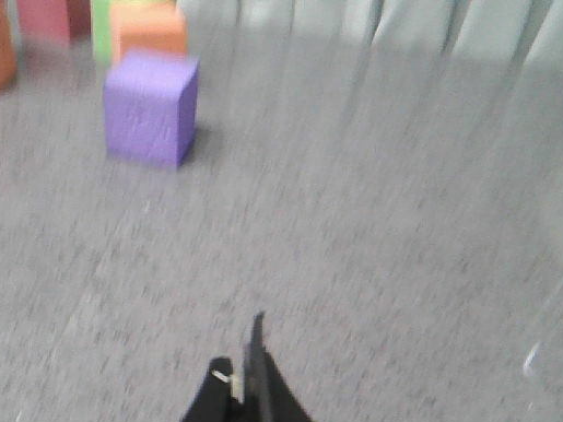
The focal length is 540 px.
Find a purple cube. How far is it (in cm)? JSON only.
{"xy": [150, 93], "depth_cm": 39.3}
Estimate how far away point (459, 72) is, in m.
0.644
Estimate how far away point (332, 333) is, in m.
0.311
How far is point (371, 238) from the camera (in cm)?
38.3
